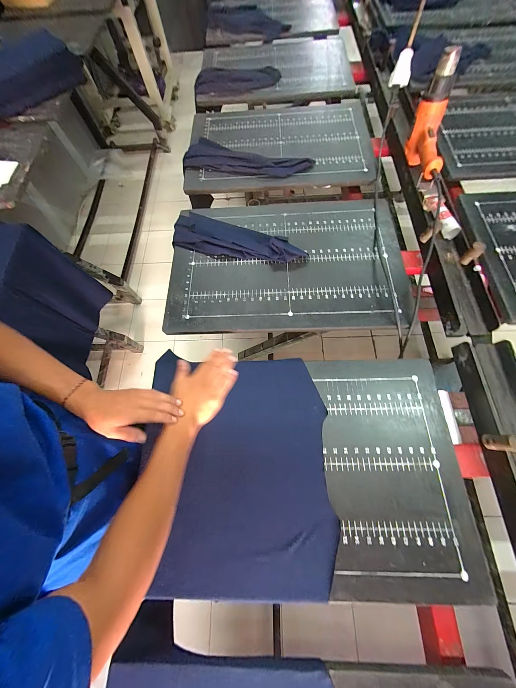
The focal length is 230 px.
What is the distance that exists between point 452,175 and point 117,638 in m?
1.199

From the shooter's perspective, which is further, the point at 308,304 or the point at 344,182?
the point at 344,182

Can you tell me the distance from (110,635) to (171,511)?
0.384 feet

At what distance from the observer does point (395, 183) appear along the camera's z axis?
192.9cm

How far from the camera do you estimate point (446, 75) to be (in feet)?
1.771

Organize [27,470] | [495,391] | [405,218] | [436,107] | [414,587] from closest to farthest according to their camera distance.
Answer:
[27,470] → [414,587] → [495,391] → [436,107] → [405,218]

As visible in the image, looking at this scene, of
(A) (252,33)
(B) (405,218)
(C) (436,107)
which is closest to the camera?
(C) (436,107)

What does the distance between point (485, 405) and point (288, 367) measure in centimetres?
39.9

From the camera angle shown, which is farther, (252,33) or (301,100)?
(252,33)

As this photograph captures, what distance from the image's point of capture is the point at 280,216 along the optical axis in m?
0.671

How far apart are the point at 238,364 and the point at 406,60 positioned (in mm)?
937

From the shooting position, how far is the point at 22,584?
8.04 inches

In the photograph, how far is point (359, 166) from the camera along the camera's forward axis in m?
0.730

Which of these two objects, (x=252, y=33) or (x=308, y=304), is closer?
(x=308, y=304)

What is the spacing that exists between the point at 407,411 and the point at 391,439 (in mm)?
66

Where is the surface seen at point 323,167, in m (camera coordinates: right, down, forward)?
(0.209, -0.559, 0.739)

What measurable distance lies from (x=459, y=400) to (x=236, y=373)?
560 millimetres

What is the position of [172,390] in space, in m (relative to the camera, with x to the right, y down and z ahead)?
(-0.174, 0.095, 0.474)

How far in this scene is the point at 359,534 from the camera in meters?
0.400

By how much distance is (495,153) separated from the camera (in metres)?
0.719

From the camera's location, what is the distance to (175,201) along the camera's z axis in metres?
2.181

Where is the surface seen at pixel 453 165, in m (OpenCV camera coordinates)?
(0.606, -0.553, 0.723)

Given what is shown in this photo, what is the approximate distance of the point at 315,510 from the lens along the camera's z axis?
0.419 metres
